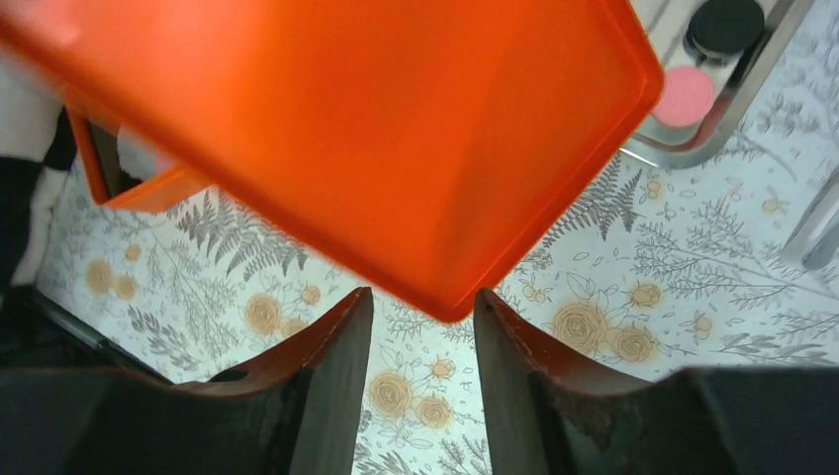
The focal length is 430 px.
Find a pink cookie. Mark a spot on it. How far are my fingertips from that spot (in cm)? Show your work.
Where the fingertips would meet: pixel (421, 295), depth ≈ 14.9 cm
Pink cookie: pixel (683, 108), depth ≈ 31.7 cm
Ahead = object depth − fingertip depth = 31.7 − 14.9 = 16.8 cm
Right of the fingertips ≈ 19.5 cm
Down from the fingertips ≈ -11.8 cm
Distance = √(ahead² + right² + down²) = √(16.8² + 19.5² + (-11.8)²) = 28.3 cm
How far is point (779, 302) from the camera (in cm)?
30.4
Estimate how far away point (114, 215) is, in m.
0.468
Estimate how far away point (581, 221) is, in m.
0.341
